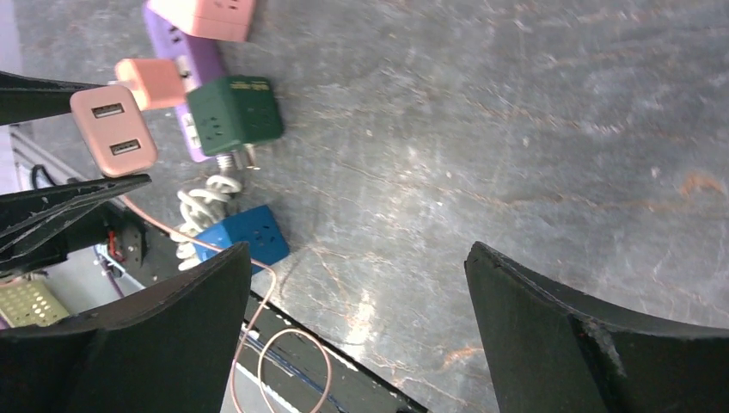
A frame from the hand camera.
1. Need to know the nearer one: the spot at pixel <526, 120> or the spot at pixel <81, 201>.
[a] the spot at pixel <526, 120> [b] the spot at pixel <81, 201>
[b] the spot at pixel <81, 201>
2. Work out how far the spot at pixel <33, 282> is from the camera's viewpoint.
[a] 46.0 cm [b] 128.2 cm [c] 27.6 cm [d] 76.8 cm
[d] 76.8 cm
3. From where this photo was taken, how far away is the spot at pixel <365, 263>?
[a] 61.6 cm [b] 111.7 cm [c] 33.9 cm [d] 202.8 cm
[c] 33.9 cm
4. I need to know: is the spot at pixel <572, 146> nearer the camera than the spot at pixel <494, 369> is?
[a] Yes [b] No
[b] No
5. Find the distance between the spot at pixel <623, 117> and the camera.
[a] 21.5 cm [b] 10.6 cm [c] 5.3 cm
[a] 21.5 cm
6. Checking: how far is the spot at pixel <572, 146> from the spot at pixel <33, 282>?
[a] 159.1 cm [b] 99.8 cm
[b] 99.8 cm
